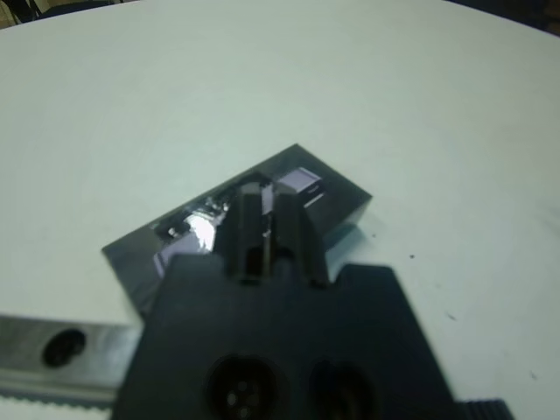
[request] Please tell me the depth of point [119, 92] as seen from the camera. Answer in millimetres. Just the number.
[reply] 224
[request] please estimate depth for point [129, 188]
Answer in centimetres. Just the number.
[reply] 15.4
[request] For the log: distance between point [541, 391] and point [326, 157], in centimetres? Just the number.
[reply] 15.1
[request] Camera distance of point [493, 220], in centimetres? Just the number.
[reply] 14.7
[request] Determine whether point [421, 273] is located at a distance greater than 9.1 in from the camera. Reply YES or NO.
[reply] NO.
